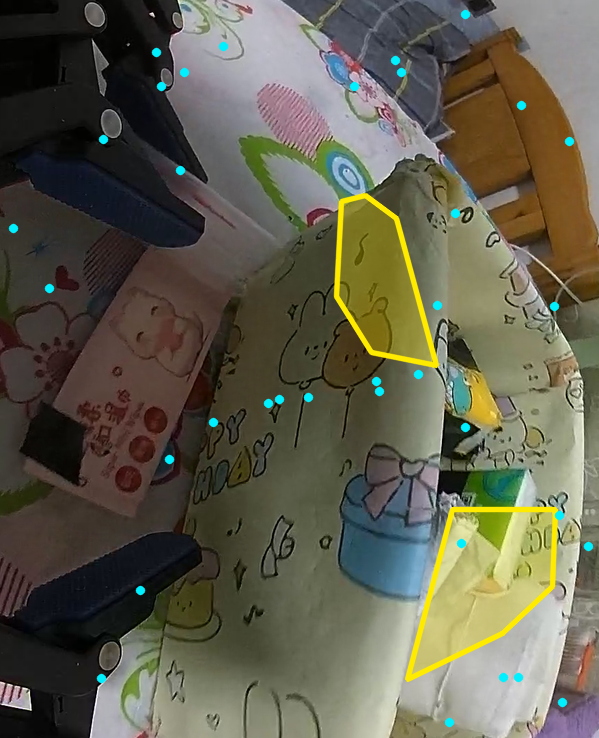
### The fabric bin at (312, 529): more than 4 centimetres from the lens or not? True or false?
True.

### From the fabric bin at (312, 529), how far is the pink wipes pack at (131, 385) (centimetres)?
Roughly 8.3 centimetres.

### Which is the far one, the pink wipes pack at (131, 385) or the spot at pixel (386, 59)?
The spot at pixel (386, 59).

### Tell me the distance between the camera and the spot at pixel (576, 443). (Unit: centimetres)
Roughly 17.3 centimetres.

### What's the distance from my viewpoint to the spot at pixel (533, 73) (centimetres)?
Roughly 71.9 centimetres.

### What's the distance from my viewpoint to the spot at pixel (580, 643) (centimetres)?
Roughly 30.2 centimetres.

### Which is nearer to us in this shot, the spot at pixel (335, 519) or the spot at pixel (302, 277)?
The spot at pixel (335, 519).

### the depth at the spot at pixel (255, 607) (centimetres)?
Roughly 8.8 centimetres.

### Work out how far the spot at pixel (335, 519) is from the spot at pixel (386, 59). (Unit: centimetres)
Roughly 95.9 centimetres.

